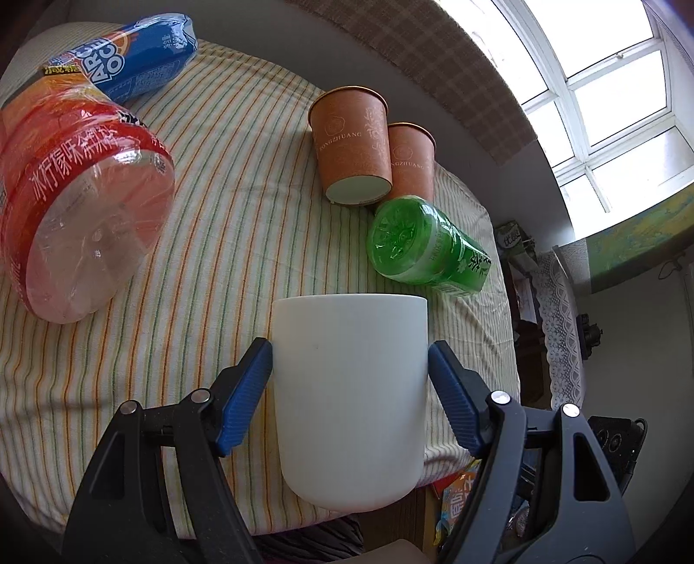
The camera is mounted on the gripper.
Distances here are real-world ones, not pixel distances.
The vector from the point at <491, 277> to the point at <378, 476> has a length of 14.6 inches.
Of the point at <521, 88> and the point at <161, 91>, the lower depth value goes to the point at <161, 91>.
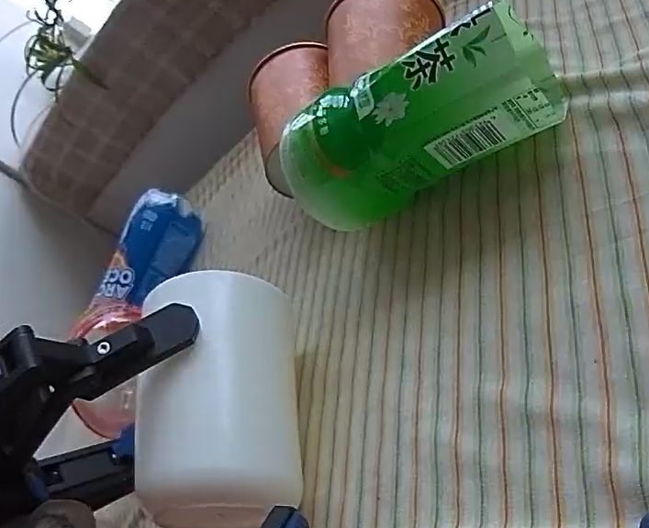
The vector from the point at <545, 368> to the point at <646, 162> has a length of 3.3 inches.
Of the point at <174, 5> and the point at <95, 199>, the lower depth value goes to the point at <174, 5>.
